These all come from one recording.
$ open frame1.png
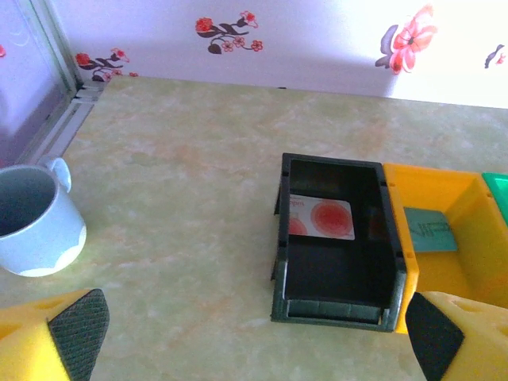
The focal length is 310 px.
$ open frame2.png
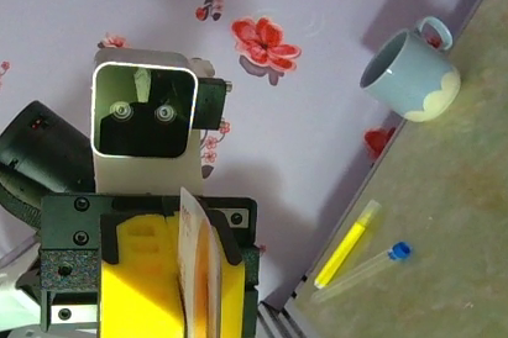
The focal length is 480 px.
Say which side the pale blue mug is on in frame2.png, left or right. Right.
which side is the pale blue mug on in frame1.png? Left.
